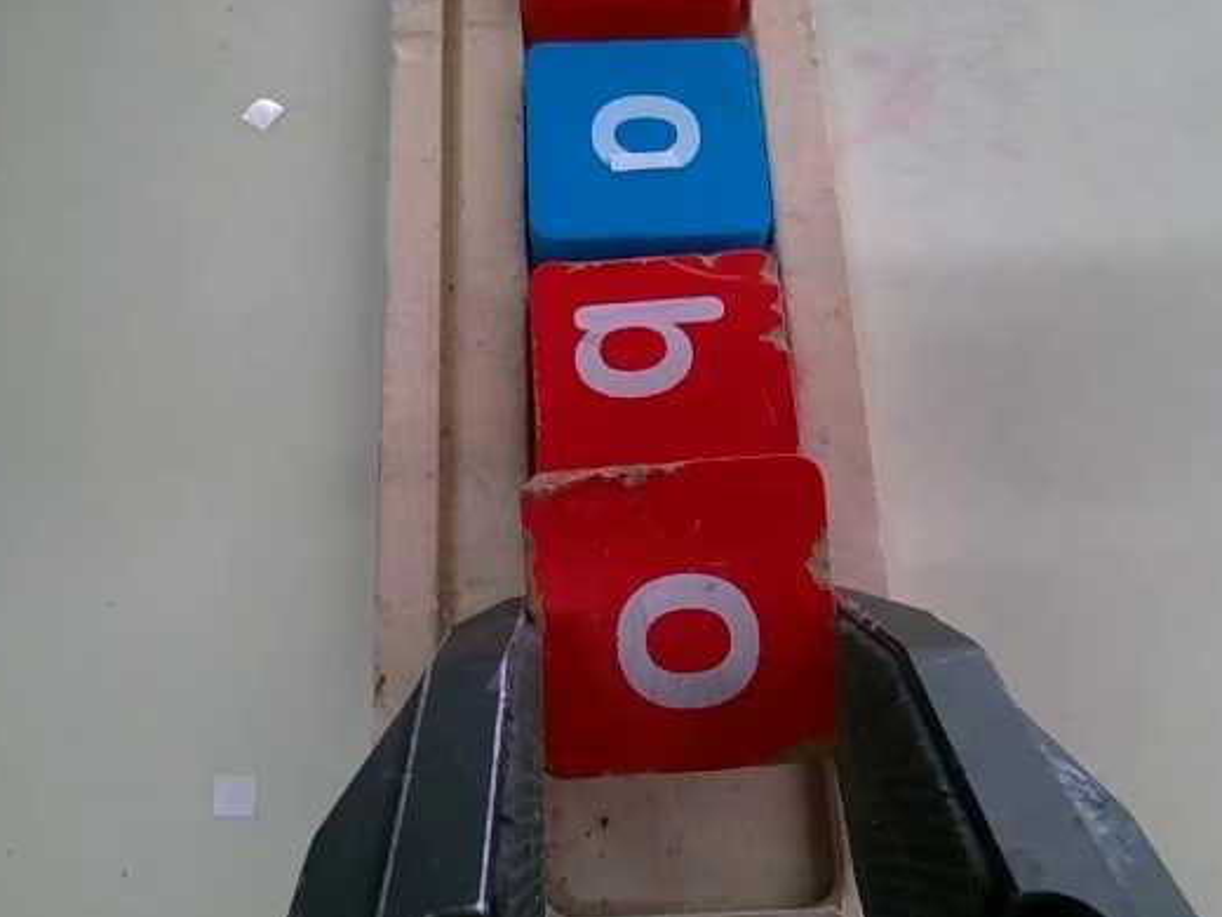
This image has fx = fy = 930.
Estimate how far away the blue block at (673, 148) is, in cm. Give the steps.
True size ≈ 3.1 cm
Edges: (526, 152), (763, 146)
Size in pixels = sqrt((763 - 526)^2 + (152 - 146)^2) = 237 px
Distance from the camera = focal length * true size / size in pixels = 930 * 3.1 / 237 = 12.2 cm
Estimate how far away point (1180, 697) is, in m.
0.113
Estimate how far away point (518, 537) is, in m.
0.115
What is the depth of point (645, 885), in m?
0.106
